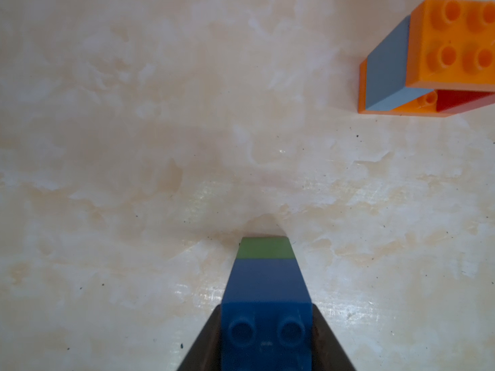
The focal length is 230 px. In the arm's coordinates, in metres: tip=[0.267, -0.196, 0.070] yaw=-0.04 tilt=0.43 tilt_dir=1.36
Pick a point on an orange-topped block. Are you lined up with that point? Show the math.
Orange-topped block: pixel (478, 45)
Spot straight below the gripper: (266, 312)
Offset right in the image ≈ 0.090 m
Offset up in the image ≈ 0.106 m
Image right, in the arm's axes = (cos(yaw), sin(yaw)) = (cos(-0.04), sin(-0.04)) = (0.999, -0.040)
Image up, in the arm's axes = (-sin(yaw), cos(yaw)) = (0.040, 0.999)
Move = offset right × image right + offset up × image up = 0.090 × (0.999, -0.040) + 0.106 × (0.040, 0.999) = (0.094, 0.102) m
New position = tip + move = (0.267, -0.196) + (0.094, 0.102) = (0.361, -0.094) m
Distance to move = √(0.094² + 0.102²) = 0.139 m
Lined up (within 0.02 m)? 0.139 ≥ 0.02, so no
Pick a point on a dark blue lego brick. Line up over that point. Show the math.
Dark blue lego brick: pixel (388, 93)
Spot straight below the gripper: (266, 312)
Offset right in the image ≈ 0.067 m
Offset up in the image ≈ 0.095 m
Image right, in the arm's axes = (cos(yaw), sin(yaw)) = (cos(-0.04), sin(-0.04)) = (0.999, -0.040)
Image up, in the arm's axes = (-sin(yaw), cos(yaw)) = (0.040, 0.999)
Move = offset right × image right + offset up × image up = 0.067 × (0.999, -0.040) + 0.095 × (0.040, 0.999) = (0.071, 0.092) m
New position = tip + move = (0.267, -0.196) + (0.071, 0.092) = (0.338, -0.104) m
Distance to move = √(0.071² + 0.092²) = 0.116 m
Lined up before the move (within 0.02 m)? 0.116 ≥ 0.02, so no
